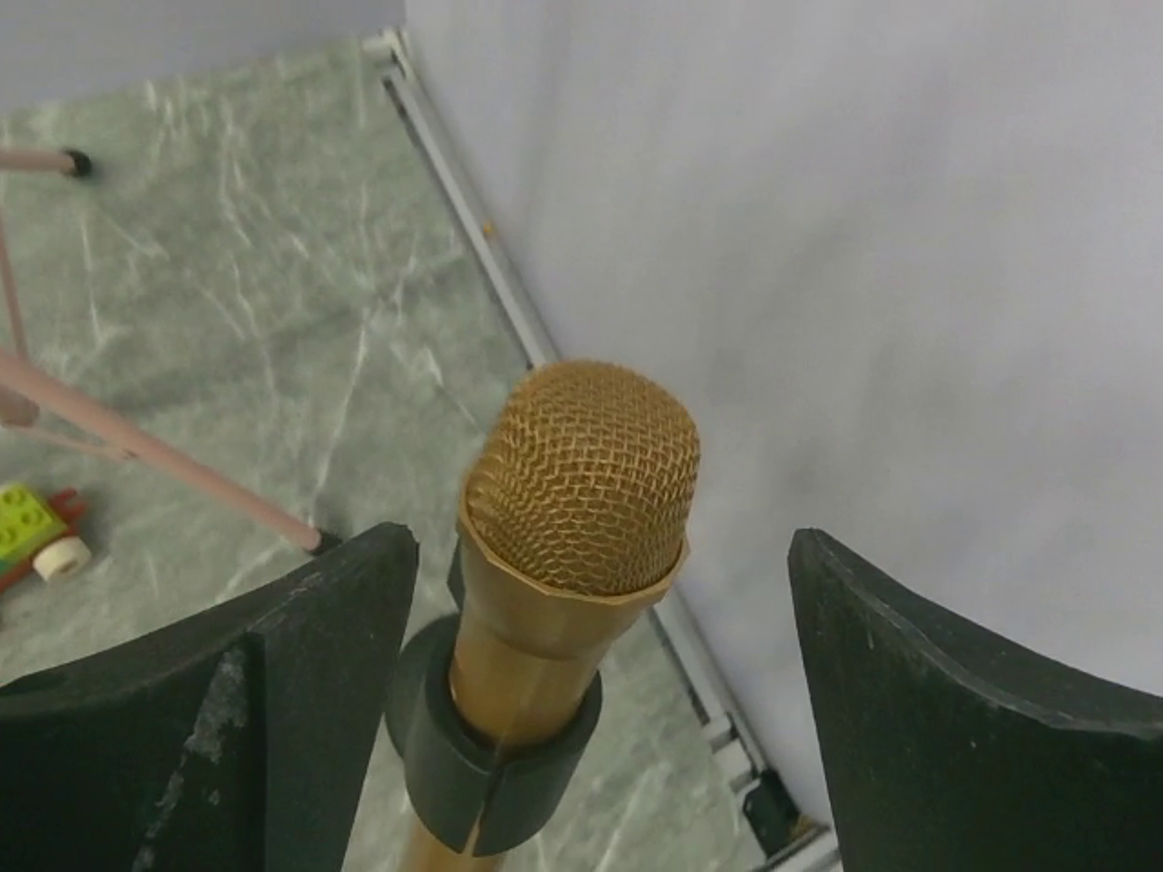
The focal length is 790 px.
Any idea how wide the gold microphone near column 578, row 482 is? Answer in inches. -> Around 1.7 in
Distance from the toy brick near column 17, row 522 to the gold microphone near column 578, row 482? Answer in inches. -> Around 18.0 in
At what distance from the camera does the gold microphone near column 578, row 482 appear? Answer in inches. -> Around 5.6 in
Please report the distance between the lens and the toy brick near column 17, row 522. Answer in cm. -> Around 44.5 cm
